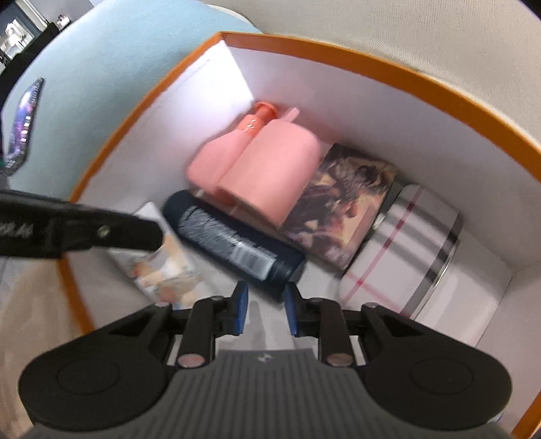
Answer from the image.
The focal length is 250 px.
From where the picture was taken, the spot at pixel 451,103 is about 8.6 centimeters away.
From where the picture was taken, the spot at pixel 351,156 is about 19.1 centimeters away.
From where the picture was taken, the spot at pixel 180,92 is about 16.8 centimeters away.
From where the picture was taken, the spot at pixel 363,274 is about 16.4 centimeters away.
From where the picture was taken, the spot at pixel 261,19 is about 36.6 centimeters away.
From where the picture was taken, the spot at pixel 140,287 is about 18.1 centimeters away.
